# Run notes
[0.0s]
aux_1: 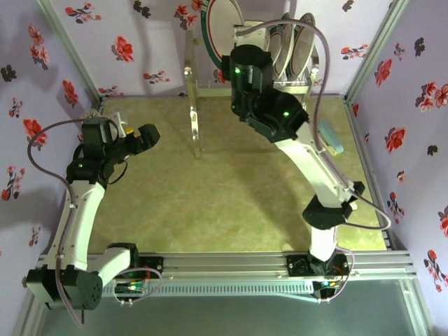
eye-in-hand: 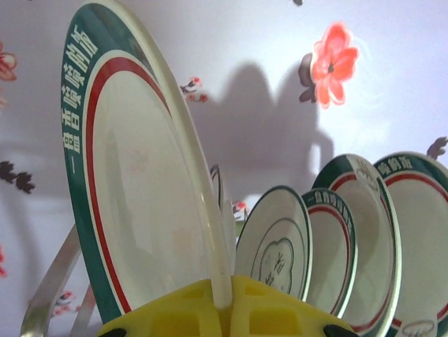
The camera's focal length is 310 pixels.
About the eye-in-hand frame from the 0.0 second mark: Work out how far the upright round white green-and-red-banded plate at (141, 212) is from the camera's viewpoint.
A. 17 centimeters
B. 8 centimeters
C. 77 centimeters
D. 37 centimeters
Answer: A
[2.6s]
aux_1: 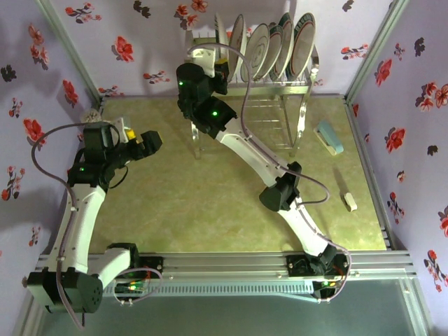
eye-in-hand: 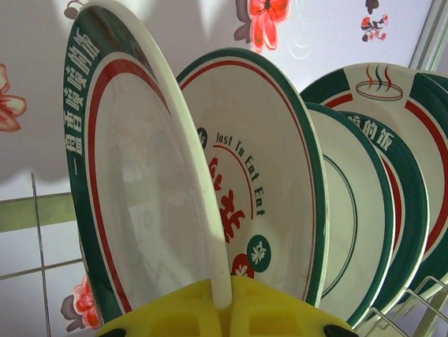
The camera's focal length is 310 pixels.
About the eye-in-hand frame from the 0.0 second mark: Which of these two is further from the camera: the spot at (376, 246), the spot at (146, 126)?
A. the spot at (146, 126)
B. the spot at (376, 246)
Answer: B
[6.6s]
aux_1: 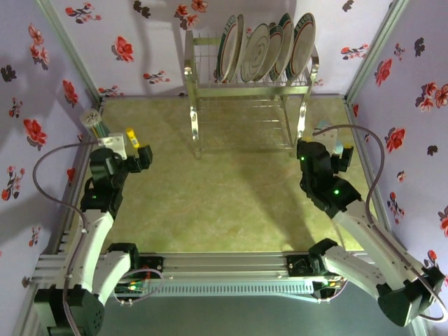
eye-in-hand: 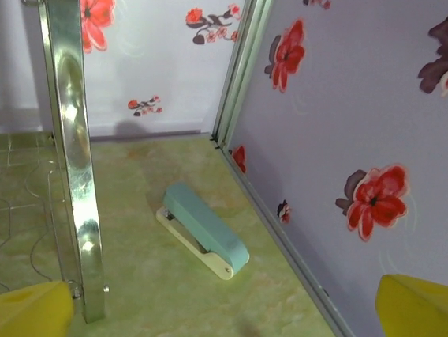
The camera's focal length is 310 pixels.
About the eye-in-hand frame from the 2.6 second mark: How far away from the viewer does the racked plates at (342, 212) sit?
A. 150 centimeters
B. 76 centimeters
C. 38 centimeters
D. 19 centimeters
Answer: D
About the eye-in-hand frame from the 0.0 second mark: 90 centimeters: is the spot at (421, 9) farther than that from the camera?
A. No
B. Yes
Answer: A
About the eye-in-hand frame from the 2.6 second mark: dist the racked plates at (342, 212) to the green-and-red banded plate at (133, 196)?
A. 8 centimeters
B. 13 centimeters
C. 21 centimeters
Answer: B
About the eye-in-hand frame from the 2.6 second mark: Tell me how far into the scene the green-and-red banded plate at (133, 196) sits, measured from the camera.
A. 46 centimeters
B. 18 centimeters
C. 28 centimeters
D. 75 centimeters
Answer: B
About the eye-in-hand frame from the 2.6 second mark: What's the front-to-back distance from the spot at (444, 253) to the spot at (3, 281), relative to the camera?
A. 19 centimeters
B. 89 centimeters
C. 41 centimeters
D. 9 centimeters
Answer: A
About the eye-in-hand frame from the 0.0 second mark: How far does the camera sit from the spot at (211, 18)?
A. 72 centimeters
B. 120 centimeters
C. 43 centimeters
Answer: C
